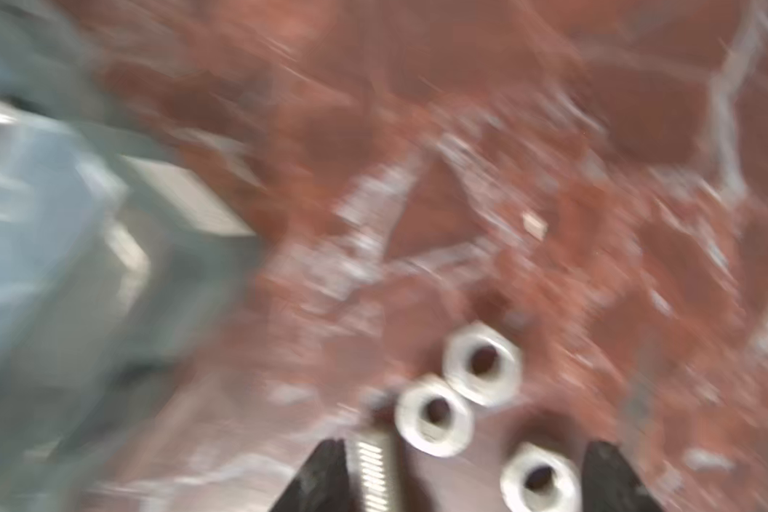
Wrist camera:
Sideways move to line up with the silver screw @ column 382, row 506, please. No need to be exact. Don't use digits.
twenty-five millimetres left
